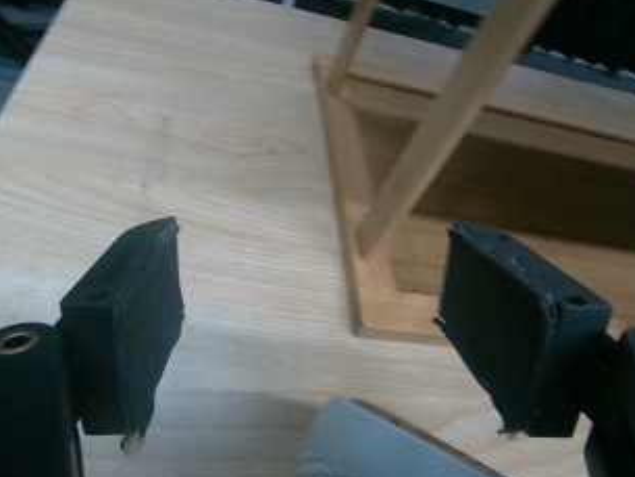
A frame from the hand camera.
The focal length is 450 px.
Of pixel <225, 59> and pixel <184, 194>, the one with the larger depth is pixel <225, 59>.
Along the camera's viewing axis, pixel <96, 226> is 19.2 cm out.
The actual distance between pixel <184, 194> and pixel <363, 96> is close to 16.5 cm.
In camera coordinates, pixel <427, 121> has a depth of 17.9 cm.
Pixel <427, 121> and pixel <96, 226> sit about 14.6 cm from each other.
